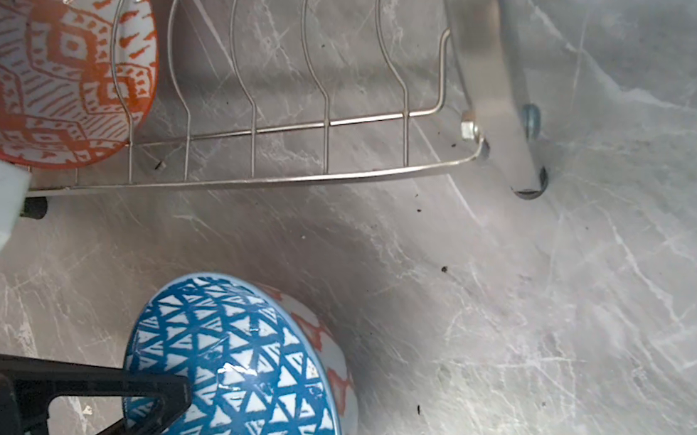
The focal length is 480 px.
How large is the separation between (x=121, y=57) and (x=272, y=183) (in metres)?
0.086

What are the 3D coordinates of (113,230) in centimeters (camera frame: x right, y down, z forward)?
(-14.0, 1.0, 31.2)

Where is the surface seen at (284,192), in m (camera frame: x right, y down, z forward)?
(-0.032, -0.011, 0.263)

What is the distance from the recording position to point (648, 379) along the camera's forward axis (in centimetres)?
18.0

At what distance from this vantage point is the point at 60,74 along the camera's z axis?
10.02 inches

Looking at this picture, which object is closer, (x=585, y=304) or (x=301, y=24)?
(x=585, y=304)

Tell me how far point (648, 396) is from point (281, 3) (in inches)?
9.94

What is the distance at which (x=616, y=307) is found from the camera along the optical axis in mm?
188

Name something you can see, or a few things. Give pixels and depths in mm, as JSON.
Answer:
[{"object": "dish rack", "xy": [330, 125], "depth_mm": 254}, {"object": "blue-white triangle bowl", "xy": [249, 428], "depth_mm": 237}]

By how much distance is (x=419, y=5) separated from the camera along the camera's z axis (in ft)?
0.786

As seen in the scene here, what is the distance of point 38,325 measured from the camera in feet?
1.096

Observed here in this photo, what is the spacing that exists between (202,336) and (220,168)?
9.3cm

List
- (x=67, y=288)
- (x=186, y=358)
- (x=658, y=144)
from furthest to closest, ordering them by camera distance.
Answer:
(x=67, y=288) → (x=186, y=358) → (x=658, y=144)

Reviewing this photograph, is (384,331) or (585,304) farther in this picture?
(384,331)

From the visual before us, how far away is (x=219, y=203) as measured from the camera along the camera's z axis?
0.919 ft

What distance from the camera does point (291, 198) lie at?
0.856 feet

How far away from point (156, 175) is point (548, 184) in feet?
0.724

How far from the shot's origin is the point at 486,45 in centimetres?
9.7
